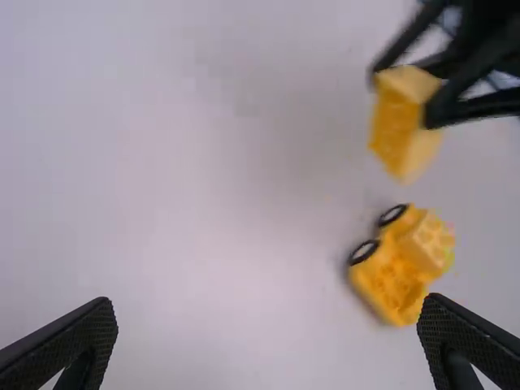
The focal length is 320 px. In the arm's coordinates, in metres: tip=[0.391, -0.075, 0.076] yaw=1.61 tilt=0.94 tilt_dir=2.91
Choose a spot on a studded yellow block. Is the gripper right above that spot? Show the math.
Studded yellow block: pixel (405, 146)
Spot straight below the gripper: (206, 330)
Gap right in the image ≈ 0.067 m
Gap up in the image ≈ 0.073 m
Image right, in the arm's axes = (cos(yaw), sin(yaw)) = (cos(1.61), sin(1.61)) = (-0.039, 0.999)
Image up, in the arm's axes = (-sin(yaw), cos(yaw)) = (-0.999, -0.039)
Move = gap right · image right + gap up · image up = 0.067 · (-0.039, 0.999) + 0.073 · (-0.999, -0.039) = (-0.076, 0.064) m
New position = tip + move = (0.391, -0.075) + (-0.076, 0.064) = (0.315, -0.011) m
Distance to move = √((-0.076)² + 0.064²) = 0.099 m
Lined up (within 0.02 m)? 0.099 ≥ 0.02, so no
